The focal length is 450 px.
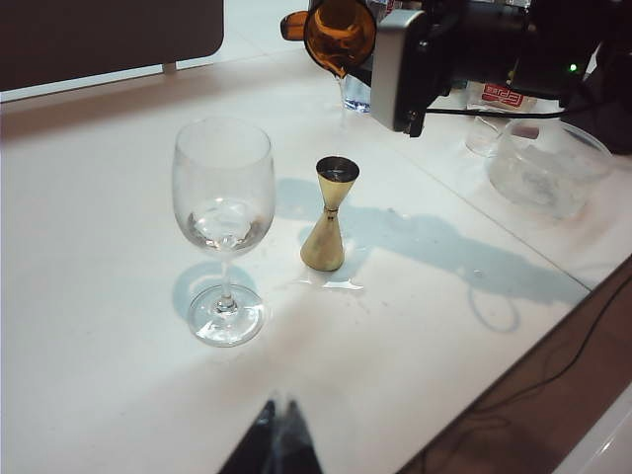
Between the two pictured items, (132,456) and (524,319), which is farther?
(524,319)

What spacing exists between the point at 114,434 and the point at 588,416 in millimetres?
977

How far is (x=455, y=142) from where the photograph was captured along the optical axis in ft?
2.454

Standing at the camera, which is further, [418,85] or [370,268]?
[370,268]

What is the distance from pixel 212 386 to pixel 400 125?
0.268 metres

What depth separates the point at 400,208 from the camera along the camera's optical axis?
0.603 meters

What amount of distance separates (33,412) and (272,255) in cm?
26.0

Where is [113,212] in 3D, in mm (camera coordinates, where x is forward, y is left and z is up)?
(522, 245, 30)

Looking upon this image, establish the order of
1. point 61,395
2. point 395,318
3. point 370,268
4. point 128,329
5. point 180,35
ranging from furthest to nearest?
1. point 180,35
2. point 370,268
3. point 395,318
4. point 128,329
5. point 61,395

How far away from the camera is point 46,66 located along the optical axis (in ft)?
2.062

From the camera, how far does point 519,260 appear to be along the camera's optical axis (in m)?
0.564

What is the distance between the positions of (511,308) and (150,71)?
2.228 ft

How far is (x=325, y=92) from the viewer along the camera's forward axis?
81.1cm

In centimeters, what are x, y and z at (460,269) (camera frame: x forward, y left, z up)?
(53.8, -16.3, -3.7)

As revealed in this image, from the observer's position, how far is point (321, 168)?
1.443 ft

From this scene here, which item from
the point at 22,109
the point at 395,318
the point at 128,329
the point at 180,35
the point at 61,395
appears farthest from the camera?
the point at 180,35

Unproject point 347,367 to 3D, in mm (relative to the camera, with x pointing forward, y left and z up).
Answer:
(422, -21, -122)

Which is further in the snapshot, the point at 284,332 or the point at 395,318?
the point at 395,318

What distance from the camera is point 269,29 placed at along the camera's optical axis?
98.0 cm

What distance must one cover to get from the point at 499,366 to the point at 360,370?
141mm

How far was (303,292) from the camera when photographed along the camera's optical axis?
0.478m

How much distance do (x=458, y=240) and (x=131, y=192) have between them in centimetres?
41.3

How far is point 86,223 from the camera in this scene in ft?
1.655
